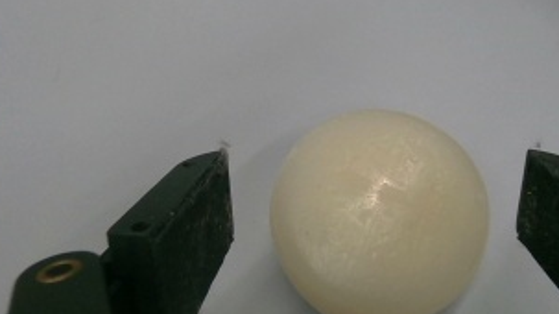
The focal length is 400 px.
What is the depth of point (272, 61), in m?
0.184
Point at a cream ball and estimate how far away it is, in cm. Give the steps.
Position in the image: (380, 218)
Edges: (270, 219), (487, 219)
Size in pixels = 487 - 270 = 217 px
Physical size ≈ 6.3 cm
Depth = focal length * physical size / size in pixels = 400 * 6.3 / 217 = 11.6 cm
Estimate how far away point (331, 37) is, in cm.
19.2
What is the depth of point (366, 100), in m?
0.174
